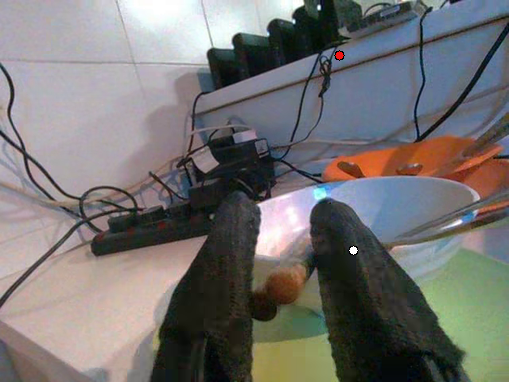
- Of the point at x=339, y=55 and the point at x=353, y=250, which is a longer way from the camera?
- The point at x=339, y=55
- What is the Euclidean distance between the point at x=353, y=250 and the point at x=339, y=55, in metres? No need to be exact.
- 0.55 m
